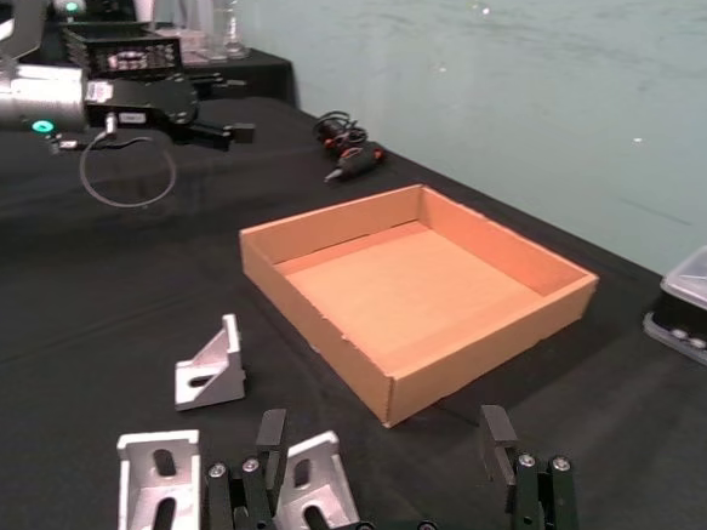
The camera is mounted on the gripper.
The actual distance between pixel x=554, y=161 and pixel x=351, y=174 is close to 40 cm.
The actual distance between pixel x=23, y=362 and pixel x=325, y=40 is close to 114 cm.
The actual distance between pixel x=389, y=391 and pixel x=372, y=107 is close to 100 cm.
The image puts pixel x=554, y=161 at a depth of 80 cm.
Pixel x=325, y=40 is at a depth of 124 cm.
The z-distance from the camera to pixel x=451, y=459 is 27 cm.
